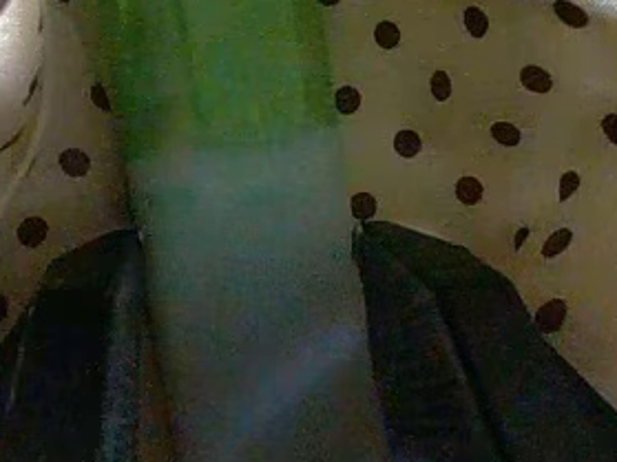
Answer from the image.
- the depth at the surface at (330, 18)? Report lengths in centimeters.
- 11.0cm.
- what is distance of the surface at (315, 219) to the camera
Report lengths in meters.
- 0.098m.
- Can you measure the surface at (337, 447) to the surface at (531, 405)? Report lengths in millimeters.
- 35mm.
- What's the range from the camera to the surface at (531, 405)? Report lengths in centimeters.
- 7.1cm.
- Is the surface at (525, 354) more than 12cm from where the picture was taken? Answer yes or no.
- No.
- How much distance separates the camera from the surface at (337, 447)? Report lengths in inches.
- 4.0in.
